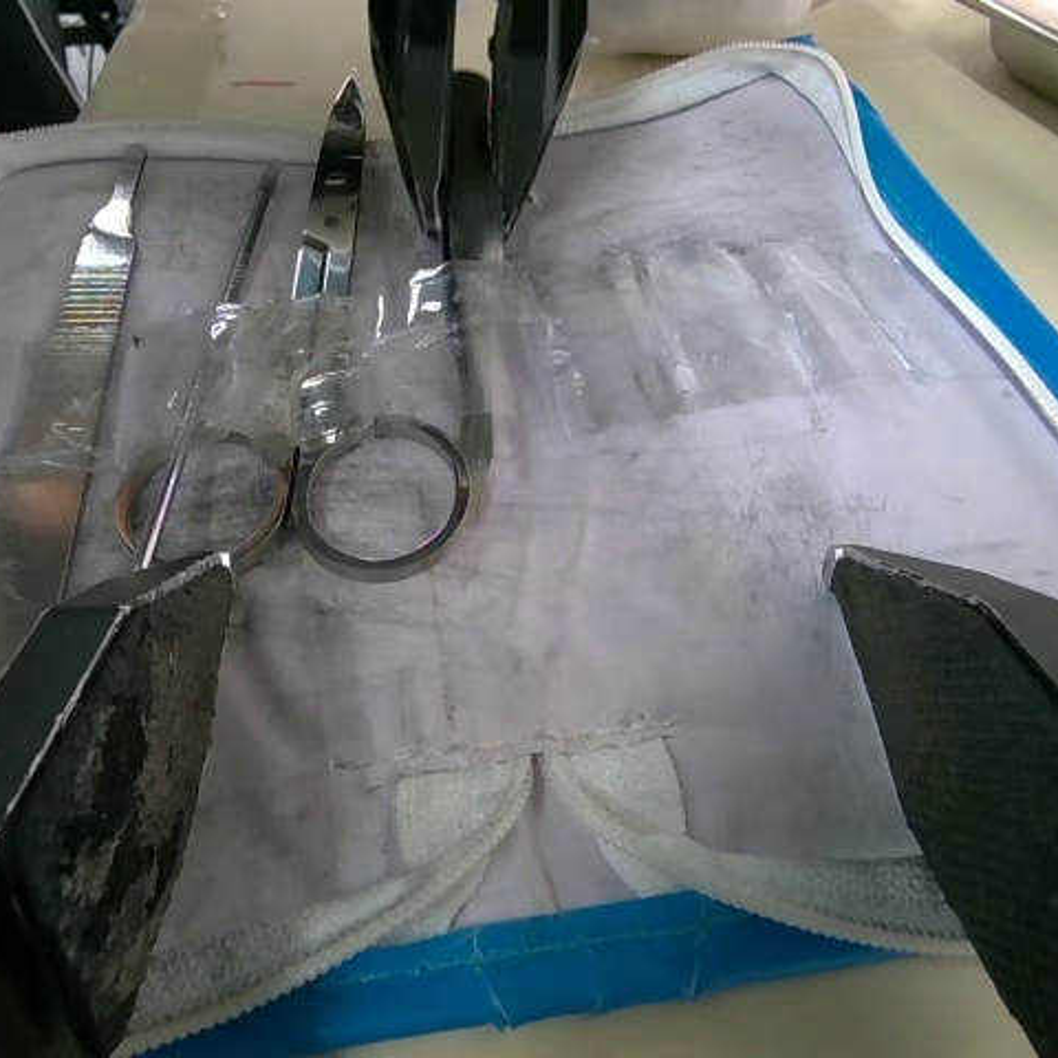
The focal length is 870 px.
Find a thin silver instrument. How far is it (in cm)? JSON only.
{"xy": [29, 545], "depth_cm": 10.6}
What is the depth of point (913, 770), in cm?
8.4
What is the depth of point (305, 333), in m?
0.131
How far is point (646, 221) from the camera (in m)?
0.153
